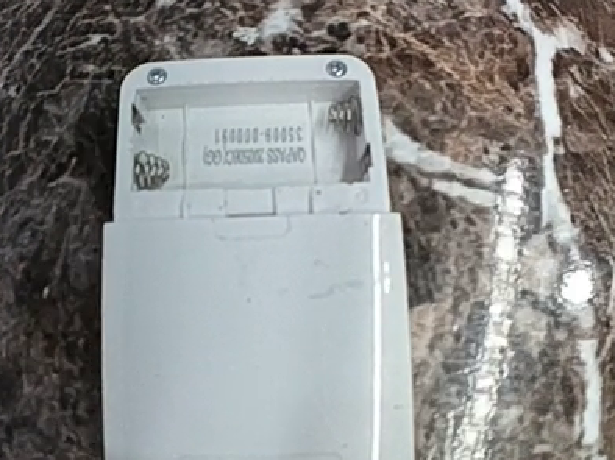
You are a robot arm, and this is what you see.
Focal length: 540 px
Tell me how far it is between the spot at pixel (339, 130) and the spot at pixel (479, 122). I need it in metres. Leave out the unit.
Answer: 0.04
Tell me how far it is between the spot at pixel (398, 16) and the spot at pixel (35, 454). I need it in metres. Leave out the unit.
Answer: 0.13
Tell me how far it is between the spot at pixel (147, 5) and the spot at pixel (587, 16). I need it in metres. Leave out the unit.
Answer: 0.12
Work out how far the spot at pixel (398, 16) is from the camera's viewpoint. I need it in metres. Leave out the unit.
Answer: 0.13
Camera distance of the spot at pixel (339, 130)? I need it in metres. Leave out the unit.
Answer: 0.11
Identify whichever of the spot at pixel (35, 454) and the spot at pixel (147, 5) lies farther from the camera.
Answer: spot at pixel (147, 5)
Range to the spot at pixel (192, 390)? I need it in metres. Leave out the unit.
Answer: 0.09
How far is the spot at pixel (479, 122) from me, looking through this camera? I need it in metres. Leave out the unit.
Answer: 0.12
